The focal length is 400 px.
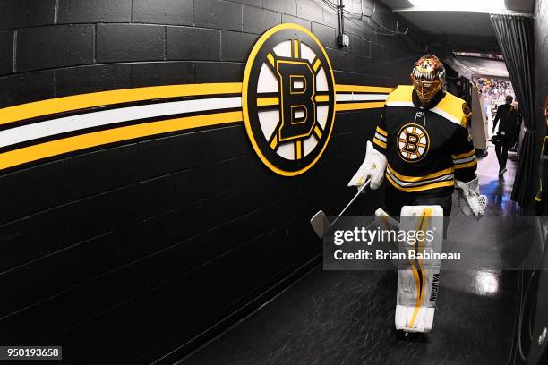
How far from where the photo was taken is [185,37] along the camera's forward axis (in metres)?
1.95

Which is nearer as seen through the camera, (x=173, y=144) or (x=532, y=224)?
(x=173, y=144)

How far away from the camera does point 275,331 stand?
2346mm

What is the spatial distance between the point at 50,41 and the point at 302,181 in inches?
76.3

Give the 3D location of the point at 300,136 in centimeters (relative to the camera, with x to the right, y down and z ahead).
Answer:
(19, -33, 289)

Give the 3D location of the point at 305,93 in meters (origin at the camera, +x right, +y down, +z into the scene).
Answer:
(0.23, -0.64, 2.90)

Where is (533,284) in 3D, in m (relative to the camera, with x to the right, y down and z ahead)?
(0.65, 0.26, 1.01)

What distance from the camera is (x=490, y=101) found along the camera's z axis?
13781 mm

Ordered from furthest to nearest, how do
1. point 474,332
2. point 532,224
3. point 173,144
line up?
point 532,224
point 474,332
point 173,144

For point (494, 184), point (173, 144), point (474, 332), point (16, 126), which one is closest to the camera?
point (16, 126)

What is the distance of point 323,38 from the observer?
318cm

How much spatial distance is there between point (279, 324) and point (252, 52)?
5.33 feet

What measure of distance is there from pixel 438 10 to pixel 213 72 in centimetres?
384

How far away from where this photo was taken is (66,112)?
1.50m

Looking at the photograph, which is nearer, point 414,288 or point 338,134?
point 414,288

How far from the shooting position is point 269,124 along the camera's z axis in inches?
100

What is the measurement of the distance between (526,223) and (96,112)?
3468mm

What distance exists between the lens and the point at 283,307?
2.64 meters

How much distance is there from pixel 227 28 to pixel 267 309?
1727 millimetres

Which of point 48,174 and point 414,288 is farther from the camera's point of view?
point 414,288

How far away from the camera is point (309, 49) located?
2.93 metres

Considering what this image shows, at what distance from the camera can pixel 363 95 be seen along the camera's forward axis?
160 inches

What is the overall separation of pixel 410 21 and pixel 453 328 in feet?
15.0
